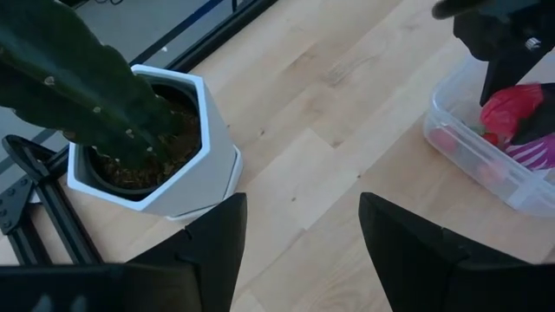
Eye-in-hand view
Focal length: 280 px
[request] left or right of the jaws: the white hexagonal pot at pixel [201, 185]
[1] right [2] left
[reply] [2] left
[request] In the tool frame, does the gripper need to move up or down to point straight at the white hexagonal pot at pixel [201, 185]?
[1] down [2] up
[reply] [1] down
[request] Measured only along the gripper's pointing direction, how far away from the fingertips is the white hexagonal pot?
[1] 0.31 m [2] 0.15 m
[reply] [2] 0.15 m
